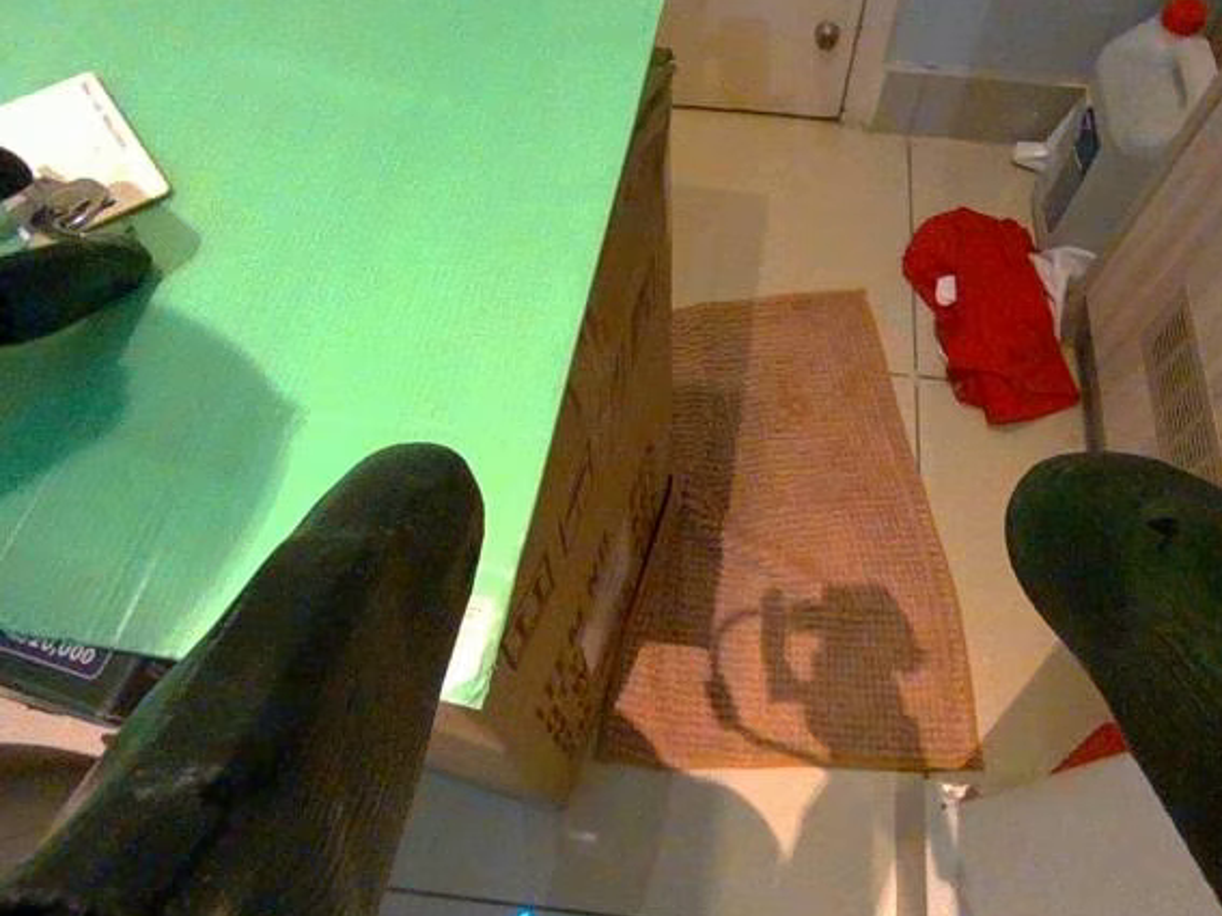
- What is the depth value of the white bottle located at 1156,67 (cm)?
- roughly 81.7 cm
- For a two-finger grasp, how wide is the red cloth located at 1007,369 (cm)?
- roughly 11.8 cm
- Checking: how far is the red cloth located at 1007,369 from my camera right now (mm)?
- roughly 893 mm
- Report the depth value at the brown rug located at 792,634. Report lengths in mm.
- roughly 815 mm
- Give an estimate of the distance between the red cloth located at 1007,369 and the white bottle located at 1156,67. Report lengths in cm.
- roughly 31.2 cm
